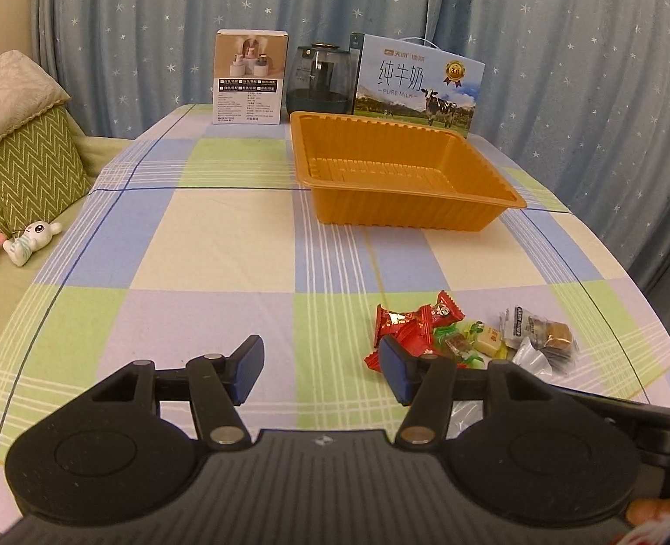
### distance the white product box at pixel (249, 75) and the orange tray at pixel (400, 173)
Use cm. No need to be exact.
I get 33 centimetres.

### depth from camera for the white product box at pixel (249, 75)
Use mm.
I'd say 507 millimetres.

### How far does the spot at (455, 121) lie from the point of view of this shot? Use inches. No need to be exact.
I'd say 25 inches.

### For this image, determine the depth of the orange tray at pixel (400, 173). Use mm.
Maybe 466 millimetres.

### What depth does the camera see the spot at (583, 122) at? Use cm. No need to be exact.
I'd say 71 centimetres.

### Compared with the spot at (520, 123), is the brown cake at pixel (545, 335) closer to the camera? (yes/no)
Yes.

